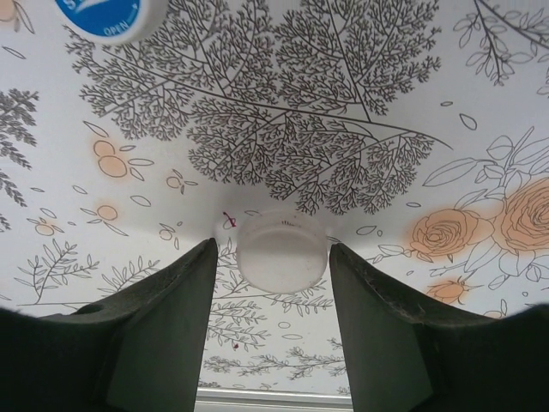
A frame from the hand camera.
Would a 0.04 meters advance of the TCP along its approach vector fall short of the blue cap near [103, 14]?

no

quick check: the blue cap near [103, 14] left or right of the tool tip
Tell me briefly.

Measured against the claw, the blue cap near [103, 14] lies left.

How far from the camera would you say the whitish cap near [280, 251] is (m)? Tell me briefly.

From where the picture was taken, the whitish cap near [280, 251] is about 0.138 meters away.

